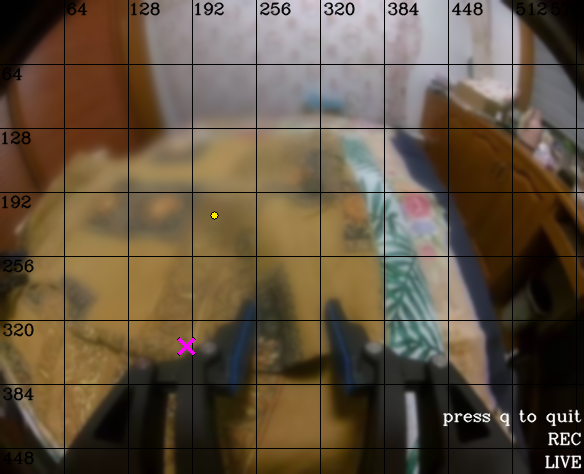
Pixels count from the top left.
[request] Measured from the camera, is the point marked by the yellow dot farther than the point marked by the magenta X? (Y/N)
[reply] Y
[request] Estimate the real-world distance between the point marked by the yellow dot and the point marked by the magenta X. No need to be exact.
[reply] 4 inches
